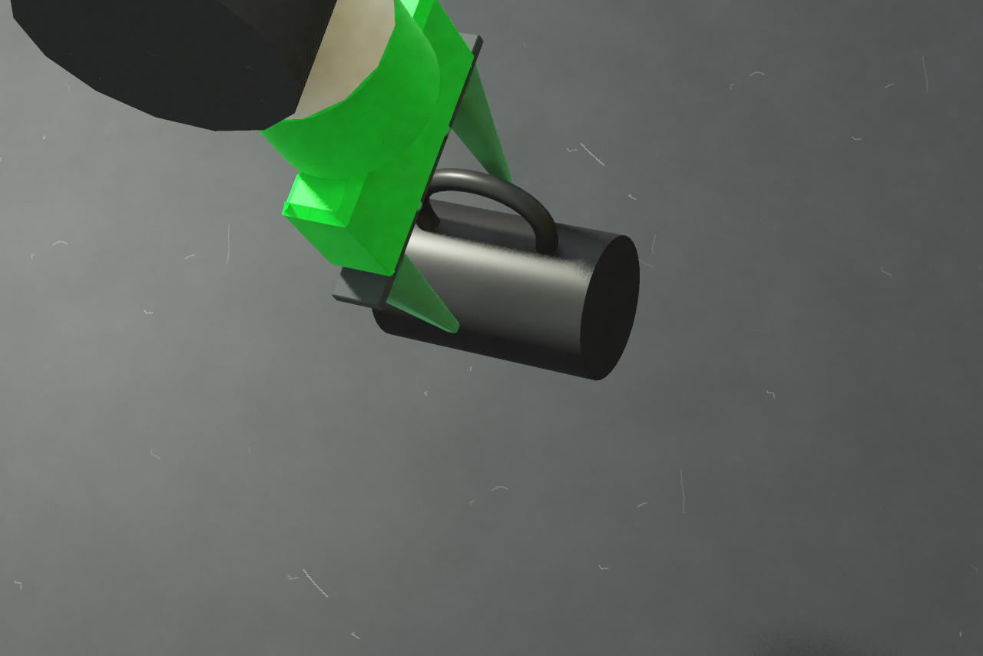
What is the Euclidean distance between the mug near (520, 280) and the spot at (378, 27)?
0.206m
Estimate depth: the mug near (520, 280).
0.808m
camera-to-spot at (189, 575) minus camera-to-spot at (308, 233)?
0.364m
